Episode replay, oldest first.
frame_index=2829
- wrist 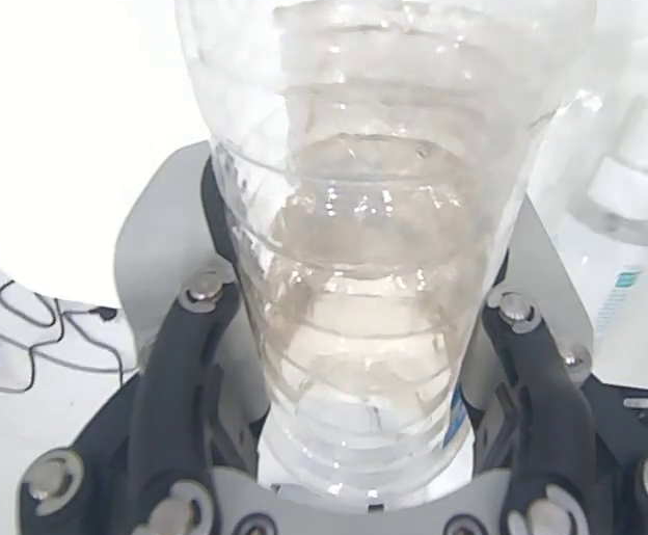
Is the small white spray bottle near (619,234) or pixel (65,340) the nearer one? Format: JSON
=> {"answer": "small white spray bottle near (619,234)"}
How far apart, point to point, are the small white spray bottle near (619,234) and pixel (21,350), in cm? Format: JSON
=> {"answer_cm": 143.3}
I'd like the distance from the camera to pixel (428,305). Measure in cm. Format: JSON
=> {"answer_cm": 9.5}
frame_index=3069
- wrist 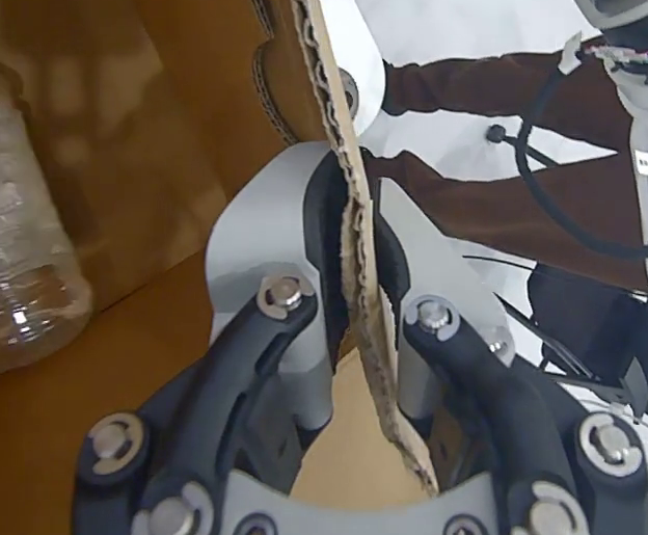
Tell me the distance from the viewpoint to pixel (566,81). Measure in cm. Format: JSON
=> {"answer_cm": 71.5}
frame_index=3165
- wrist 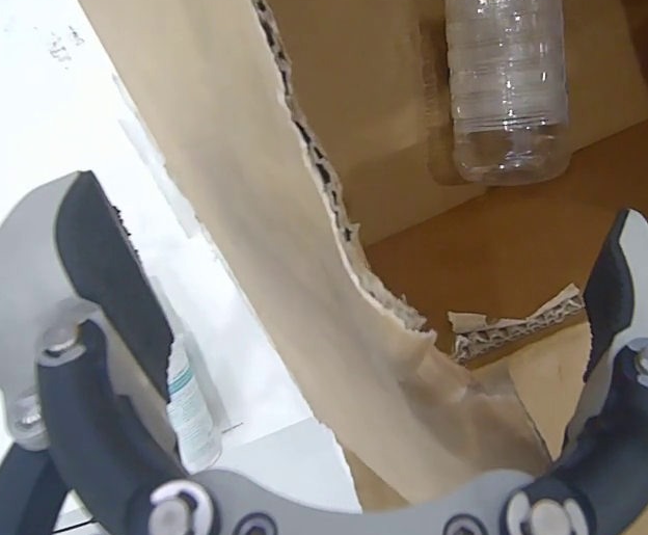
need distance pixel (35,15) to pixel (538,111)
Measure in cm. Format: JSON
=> {"answer_cm": 31.0}
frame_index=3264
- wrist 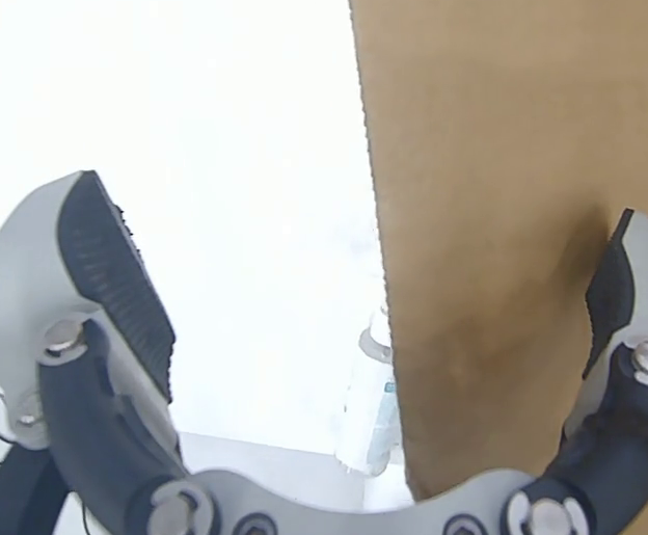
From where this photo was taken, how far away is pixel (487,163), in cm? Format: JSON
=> {"answer_cm": 10.9}
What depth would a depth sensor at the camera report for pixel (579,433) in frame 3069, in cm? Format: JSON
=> {"answer_cm": 7.2}
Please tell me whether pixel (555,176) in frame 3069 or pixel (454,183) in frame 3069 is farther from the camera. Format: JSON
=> {"answer": "pixel (454,183) in frame 3069"}
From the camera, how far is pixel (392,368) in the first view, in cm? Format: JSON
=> {"answer_cm": 10.4}
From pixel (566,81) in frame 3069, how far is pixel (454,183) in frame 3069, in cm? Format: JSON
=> {"answer_cm": 27.4}
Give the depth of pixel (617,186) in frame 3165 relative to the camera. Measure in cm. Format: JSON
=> {"answer_cm": 24.0}
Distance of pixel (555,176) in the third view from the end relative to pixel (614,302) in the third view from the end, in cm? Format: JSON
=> {"answer_cm": 67.4}
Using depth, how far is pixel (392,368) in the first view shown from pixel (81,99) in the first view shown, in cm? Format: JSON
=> {"answer_cm": 23.1}
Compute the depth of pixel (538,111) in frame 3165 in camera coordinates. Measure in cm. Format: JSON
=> {"answer_cm": 25.1}
